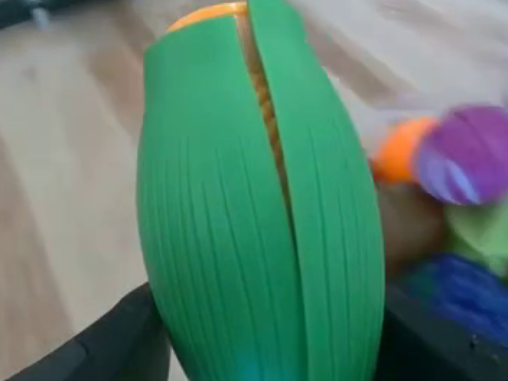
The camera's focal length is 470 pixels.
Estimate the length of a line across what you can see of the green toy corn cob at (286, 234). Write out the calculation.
Real size: about 4.1 cm
Edge pixels: (145, 258), (378, 219)
Size in pixels = sqrt((378 - 145)^2 + (258 - 219)^2) = 236 px
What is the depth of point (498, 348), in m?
0.069
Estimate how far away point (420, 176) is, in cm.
23.9
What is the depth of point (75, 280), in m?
0.295
